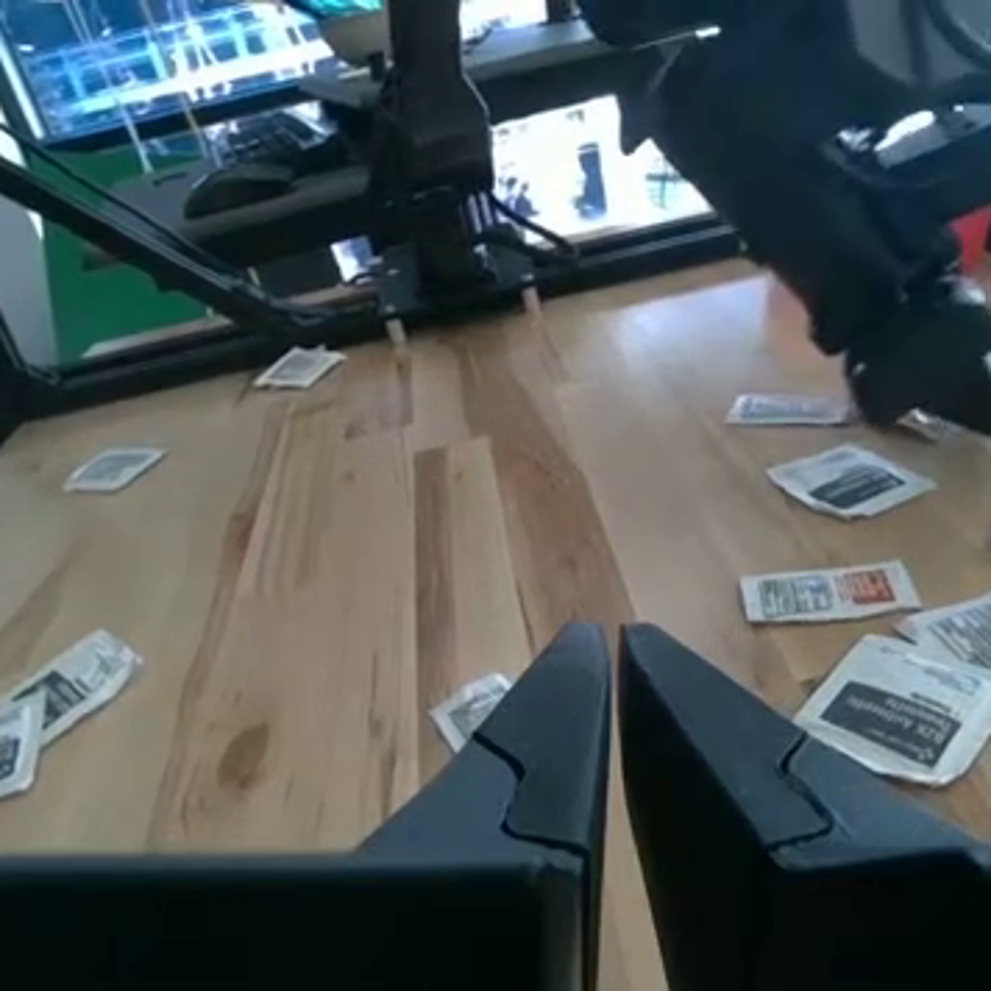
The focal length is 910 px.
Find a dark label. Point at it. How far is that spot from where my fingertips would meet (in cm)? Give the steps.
Where the fingertips would meet: pixel (625, 657), depth ≈ 10.9 cm
Dark label: pixel (881, 714), depth ≈ 28.4 cm
Forward = object depth - fingertip depth = 28.4 - 10.9 = 17.5 cm
Right of the fingertips ≈ 9.8 cm
Down from the fingertips ≈ 4.8 cm
Total distance = √(forward² + right² + down²) = √(17.5² + 9.8² + 4.8²) = 20.6 cm
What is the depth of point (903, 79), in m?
0.276
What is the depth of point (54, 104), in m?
3.227
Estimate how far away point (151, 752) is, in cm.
33.7
